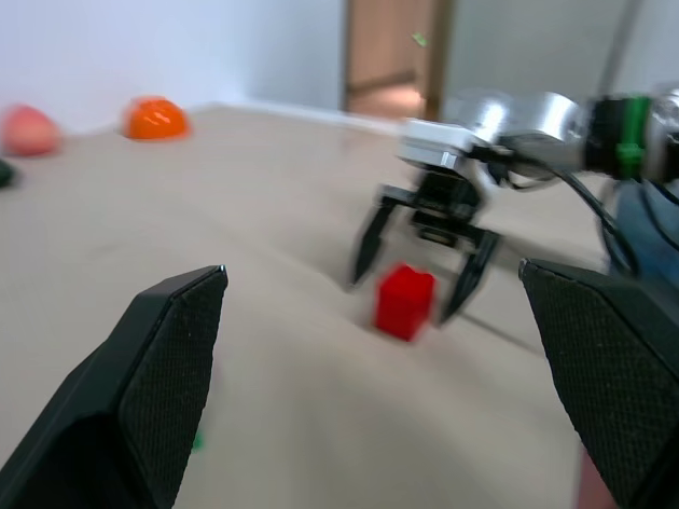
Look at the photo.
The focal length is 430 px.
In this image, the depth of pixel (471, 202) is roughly 0.325 m.
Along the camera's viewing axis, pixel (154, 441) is 0.064 m out.
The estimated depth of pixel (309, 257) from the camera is 0.374 m.
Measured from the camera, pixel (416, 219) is 0.347 m away.
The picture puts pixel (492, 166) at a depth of 0.325 m.
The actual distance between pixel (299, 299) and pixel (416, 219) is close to 0.115 m.
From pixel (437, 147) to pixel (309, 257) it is 0.146 m.
